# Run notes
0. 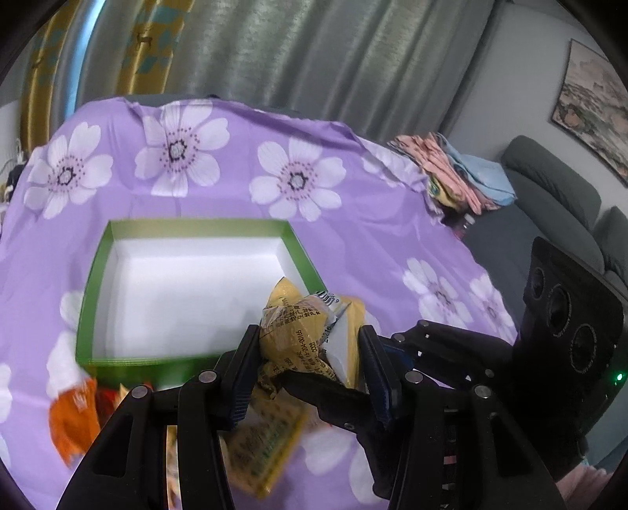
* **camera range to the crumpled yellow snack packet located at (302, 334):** 4.4 inches
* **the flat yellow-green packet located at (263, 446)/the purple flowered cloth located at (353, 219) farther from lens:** the purple flowered cloth
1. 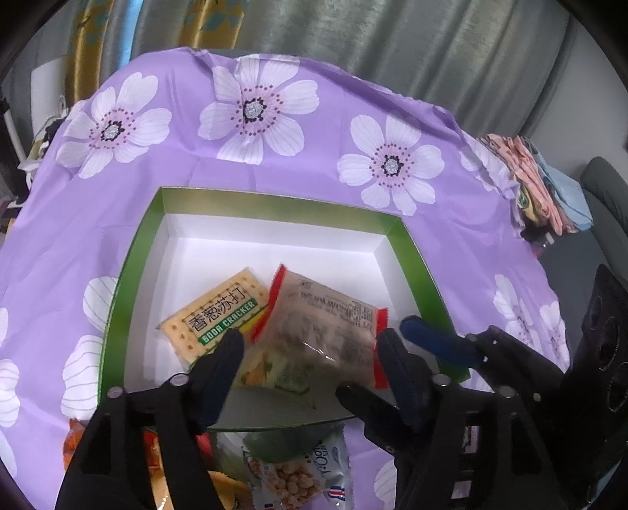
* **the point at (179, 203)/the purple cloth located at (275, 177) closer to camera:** the point at (179, 203)
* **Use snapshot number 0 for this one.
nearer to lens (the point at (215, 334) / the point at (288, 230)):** the point at (215, 334)
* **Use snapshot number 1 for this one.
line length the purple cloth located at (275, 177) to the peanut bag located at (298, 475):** 15.5 inches
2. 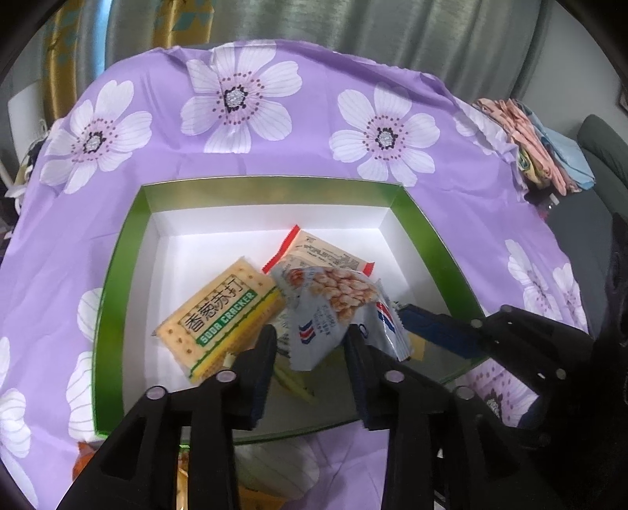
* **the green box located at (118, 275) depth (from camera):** 5.0 inches
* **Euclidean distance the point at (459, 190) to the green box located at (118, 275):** 22.4 inches
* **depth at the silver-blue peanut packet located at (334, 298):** 4.4 inches
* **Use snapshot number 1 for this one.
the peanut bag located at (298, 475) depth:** 4.3 inches
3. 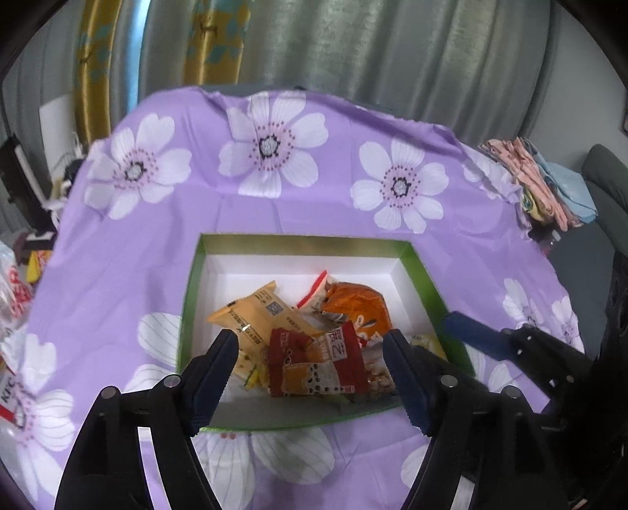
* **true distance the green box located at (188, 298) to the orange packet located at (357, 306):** 6.4 inches
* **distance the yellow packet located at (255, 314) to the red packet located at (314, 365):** 2.8 inches
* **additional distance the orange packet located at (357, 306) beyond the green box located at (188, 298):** 1.7 inches
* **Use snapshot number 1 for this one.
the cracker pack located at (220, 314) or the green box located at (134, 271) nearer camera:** the green box
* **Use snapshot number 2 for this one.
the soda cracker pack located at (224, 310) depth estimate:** 6.9 inches
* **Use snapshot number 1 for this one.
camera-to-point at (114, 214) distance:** 8.6 inches
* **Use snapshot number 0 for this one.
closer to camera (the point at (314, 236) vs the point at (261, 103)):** the point at (314, 236)
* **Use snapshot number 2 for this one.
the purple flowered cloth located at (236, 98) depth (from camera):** 12.8 inches
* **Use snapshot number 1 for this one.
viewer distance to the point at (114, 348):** 4.3 inches
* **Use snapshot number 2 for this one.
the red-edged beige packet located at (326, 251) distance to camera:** 9.5 inches
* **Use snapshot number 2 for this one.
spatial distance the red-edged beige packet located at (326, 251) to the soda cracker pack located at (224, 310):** 4.5 inches
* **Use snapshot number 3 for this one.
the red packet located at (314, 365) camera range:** 7.3 inches
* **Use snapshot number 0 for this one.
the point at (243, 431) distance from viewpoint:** 6.9 inches
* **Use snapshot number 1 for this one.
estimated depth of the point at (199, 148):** 15.0 inches
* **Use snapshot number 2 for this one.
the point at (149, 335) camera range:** 6.3 inches
